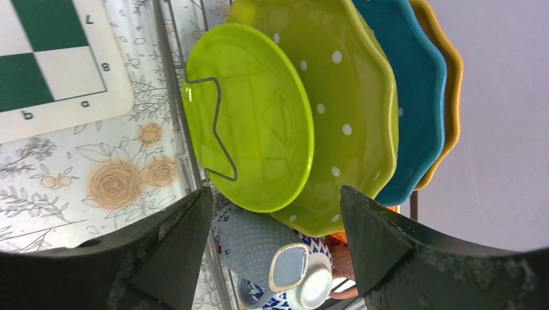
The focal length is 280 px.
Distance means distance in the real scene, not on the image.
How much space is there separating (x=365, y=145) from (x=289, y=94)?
58mm

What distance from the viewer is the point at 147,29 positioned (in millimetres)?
247

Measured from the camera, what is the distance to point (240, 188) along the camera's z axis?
9.41 inches

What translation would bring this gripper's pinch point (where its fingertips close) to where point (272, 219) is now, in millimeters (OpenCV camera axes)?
(-3, 38, 108)

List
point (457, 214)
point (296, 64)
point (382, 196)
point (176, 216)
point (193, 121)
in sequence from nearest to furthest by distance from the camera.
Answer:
point (176, 216) → point (296, 64) → point (382, 196) → point (193, 121) → point (457, 214)

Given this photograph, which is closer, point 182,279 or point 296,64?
point 182,279

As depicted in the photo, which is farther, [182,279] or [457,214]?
[457,214]

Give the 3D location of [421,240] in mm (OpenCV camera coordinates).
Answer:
(38, 22, 74)

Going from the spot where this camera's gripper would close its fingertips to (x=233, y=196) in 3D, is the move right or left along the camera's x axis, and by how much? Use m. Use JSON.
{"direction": "left", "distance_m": 0.038}

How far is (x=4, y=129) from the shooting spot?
203 millimetres

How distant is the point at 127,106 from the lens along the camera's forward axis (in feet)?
0.808

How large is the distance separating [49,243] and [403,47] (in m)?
0.311

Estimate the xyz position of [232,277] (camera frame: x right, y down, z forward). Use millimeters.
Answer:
(-54, 144, 337)

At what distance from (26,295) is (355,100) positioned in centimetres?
15.7

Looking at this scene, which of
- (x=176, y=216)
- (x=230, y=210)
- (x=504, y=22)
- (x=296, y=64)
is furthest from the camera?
(x=504, y=22)

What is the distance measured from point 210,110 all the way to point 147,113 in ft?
0.232

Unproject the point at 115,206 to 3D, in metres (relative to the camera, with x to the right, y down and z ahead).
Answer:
(-0.147, 0.044, 0.253)

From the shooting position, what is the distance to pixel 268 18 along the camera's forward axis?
0.649ft

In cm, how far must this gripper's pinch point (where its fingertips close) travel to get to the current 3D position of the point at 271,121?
6.9

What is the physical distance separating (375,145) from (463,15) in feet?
1.094

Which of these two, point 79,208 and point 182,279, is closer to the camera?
point 182,279

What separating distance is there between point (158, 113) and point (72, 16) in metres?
0.096

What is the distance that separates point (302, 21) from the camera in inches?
6.94

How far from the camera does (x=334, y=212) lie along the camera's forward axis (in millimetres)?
203

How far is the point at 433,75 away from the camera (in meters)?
0.172

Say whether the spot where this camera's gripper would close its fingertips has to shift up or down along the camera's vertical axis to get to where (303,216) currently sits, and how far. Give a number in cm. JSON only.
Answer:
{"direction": "down", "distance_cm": 3.1}

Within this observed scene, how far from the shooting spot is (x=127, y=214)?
0.855 ft
